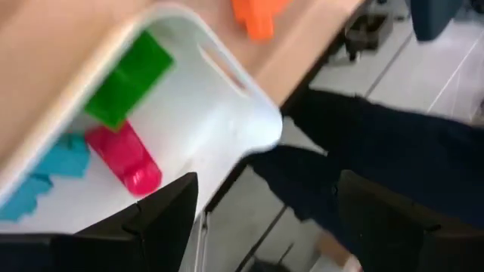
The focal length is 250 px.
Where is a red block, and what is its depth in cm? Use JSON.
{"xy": [125, 154], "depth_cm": 18.3}
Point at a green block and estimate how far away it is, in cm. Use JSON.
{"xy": [127, 78], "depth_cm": 15.9}
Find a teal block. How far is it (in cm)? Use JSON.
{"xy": [45, 171], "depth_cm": 16.1}
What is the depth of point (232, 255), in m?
1.874
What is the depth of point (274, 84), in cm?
29.6
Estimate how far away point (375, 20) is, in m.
0.307
